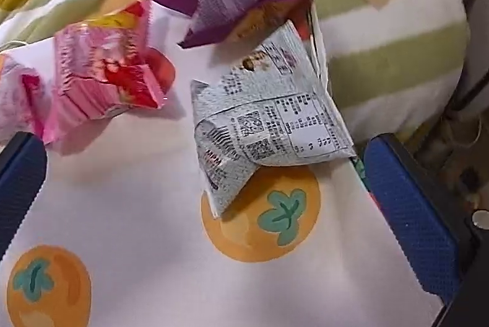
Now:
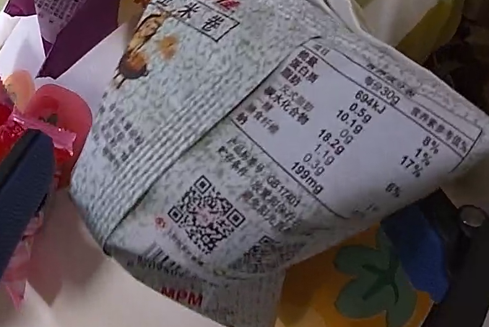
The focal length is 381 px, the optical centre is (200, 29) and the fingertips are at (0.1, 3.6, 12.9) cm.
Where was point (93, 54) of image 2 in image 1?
[202, 48]
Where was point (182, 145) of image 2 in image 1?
[254, 98]
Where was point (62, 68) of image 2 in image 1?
[190, 45]
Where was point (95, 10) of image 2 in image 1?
[218, 30]
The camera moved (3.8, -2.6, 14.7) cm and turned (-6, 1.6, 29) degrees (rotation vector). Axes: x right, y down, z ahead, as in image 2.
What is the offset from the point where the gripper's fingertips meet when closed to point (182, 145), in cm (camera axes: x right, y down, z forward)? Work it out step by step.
Same point in image 1: (254, 98)
Lens distortion: small
Corrected for the turn = (254, 98) rotated by (6, -1.6, -29) degrees = (260, 27)
Disparity in y = 27 − 145 = -118 px
Pixels from centre = 27 − 29 = -2 px
Depth = (focal length × move down − pixels from centre × move ahead) / disparity = (381 × (-2.6) − (-2) × 14.7) / (-118) = (-990.6 − (-29.4)) / (-118) = -961.2 / (-118) = 8.1 cm
Right of the camera = (x − centre x) × depth / focal length = (182 − 200) × 8.1 / 381 = -0.4 cm
Down from the camera = (y − centre y) × depth / focal length = (145 − 29) × 8.1 / 381 = 2.5 cm
From the fingertips = (right, down, depth) − fingertips = (-0.4, 2.5, 8.1) − (0.1, 3.6, 12.9) = (-0.5, -1.1, -4.8) cm
If I closed now, would that point be between the fingertips? no
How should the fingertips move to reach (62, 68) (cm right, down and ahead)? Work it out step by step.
Same point in image 1: (190, 45)
Lens distortion: small
Corrected for the turn = (190, 45) rotated by (6, -1.6, -29) degrees = (179, 12)
Disparity in x = 179 − 62 = 117 px
Pixels from centre = 179 − 200 = -21 px
Depth = (focal length × move right − pixels from centre × move ahead) / disparity = (381 × 3.8 − (-21) × 14.7) / 117 = (1447.8 − (-308.7)) / 117 = 1756.5 / 117 = 15.0 cm
Right of the camera ≈ -5.7 cm
Down from the camera ≈ 1.6 cm
From the fingertips = (right, down, depth) − fingertips = (-5.7, 1.6, 15.0) − (0.1, 3.6, 12.9) = (-5.8, -2.0, 2.1) cm
If I closed now, would that point be between the fingertips? no
